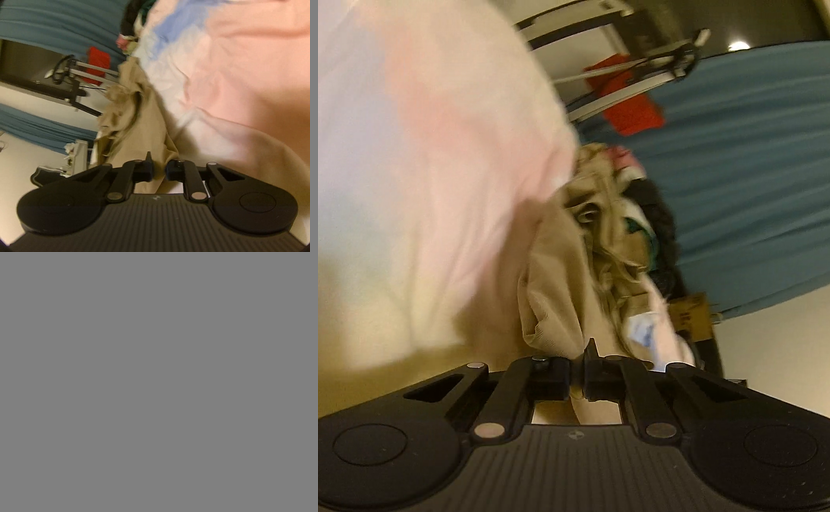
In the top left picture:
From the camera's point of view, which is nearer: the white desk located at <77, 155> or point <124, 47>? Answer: point <124, 47>
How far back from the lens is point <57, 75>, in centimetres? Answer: 78.8
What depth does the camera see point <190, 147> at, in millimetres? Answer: 151
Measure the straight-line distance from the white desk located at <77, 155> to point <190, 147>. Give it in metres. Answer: 1.681
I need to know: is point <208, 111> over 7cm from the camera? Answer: yes
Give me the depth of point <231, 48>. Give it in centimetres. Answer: 12.6
